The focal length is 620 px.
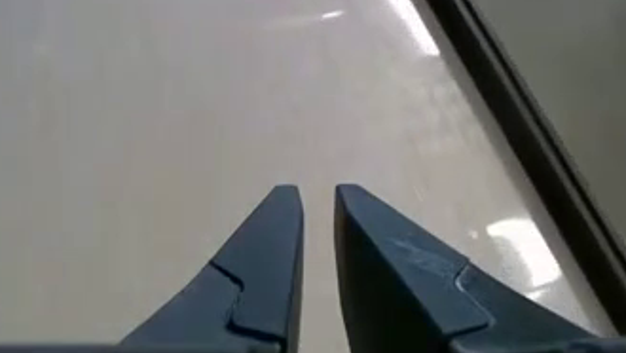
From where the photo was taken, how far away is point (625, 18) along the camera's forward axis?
207.9cm

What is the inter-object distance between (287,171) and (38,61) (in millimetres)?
129

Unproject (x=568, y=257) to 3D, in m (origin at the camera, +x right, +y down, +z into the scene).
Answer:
(0.142, 0.044, 0.361)

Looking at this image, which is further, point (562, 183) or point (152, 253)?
point (562, 183)

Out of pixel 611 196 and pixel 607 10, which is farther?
pixel 607 10

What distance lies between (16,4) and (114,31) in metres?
0.048

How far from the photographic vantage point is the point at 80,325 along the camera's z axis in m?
0.238

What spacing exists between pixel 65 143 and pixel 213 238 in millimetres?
78

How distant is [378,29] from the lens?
380 millimetres

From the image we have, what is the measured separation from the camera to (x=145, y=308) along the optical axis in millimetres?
251

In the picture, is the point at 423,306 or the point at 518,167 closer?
the point at 423,306

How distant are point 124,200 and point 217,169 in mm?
47

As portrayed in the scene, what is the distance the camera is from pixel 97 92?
28.1cm

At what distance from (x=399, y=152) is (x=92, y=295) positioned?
0.178m

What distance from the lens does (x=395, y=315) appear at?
77 mm

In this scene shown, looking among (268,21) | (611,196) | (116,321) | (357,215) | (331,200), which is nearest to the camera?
(357,215)

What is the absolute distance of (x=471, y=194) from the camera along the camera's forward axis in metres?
0.352

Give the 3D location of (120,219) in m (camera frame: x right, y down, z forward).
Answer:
(-0.083, 0.018, 0.262)

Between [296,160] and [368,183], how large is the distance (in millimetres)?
41

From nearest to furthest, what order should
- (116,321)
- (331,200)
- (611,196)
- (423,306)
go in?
(423,306) < (116,321) < (331,200) < (611,196)

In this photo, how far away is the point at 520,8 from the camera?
1876mm

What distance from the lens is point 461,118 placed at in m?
0.375

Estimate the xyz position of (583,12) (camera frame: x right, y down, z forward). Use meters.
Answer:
(0.870, -0.532, 2.000)
